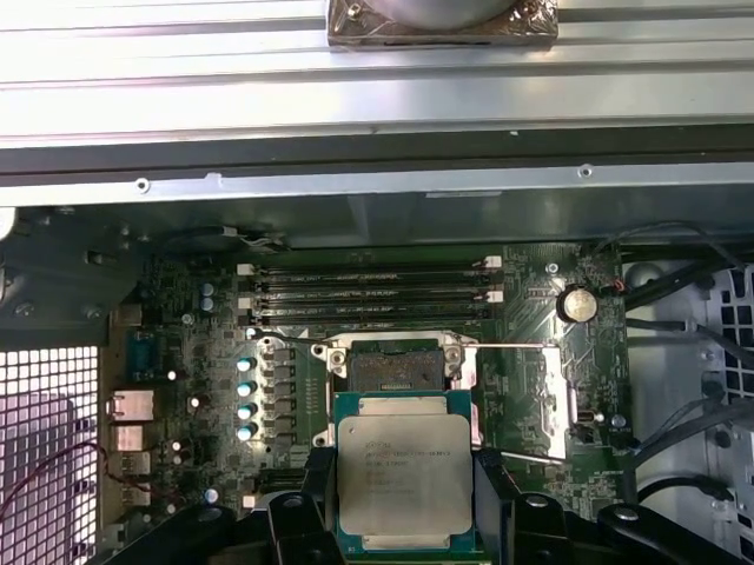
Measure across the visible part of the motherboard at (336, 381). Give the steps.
Actual span ≈ 30.4 cm
Edges: (122, 383), (628, 380)
Span in the image = √((628 − 122)² + (383 − 380)²) = 506 px
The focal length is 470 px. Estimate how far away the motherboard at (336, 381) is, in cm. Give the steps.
Distance from the camera = focal length × actual span ÷ span in the image = 470 × 30.4 ÷ 506 = 28.2 cm
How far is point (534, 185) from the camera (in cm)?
14.3
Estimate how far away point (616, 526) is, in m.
0.10
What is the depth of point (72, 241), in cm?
19.4
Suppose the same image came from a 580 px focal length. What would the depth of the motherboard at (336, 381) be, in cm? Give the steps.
Distance from the camera = focal length × actual span ÷ span in the image = 580 × 30.4 ÷ 506 = 34.8 cm
